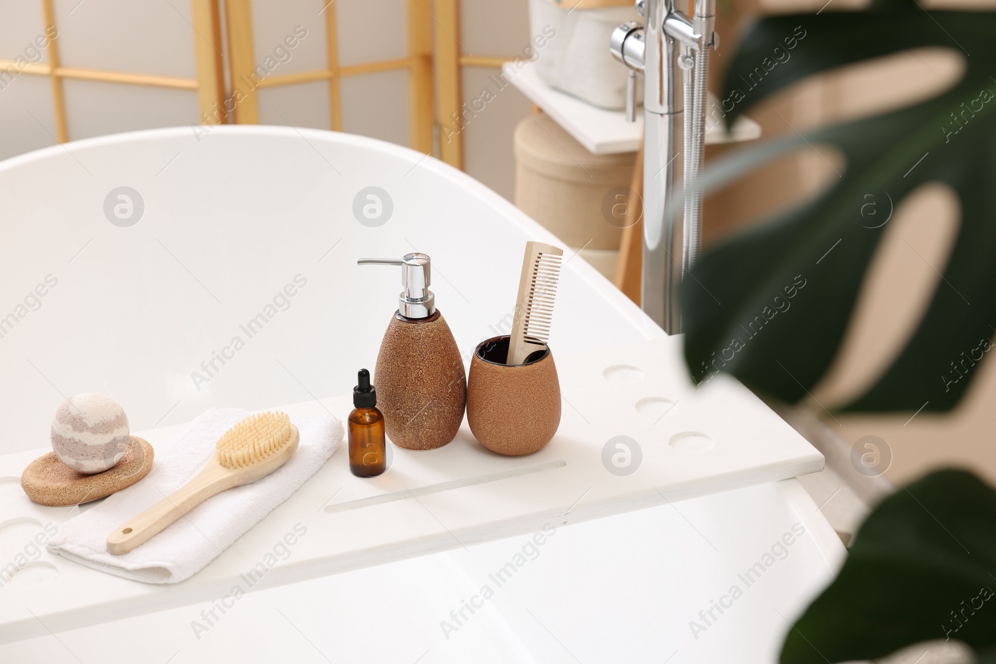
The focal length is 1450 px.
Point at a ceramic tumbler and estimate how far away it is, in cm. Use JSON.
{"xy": [512, 399], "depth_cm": 123.6}
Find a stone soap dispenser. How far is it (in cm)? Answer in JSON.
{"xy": [419, 364], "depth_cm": 123.7}
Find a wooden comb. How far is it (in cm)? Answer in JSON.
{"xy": [534, 300], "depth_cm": 123.8}
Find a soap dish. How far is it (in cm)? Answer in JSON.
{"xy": [83, 485], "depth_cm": 121.2}
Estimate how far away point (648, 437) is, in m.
1.325
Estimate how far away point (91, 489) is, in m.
1.211
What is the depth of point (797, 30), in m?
0.642
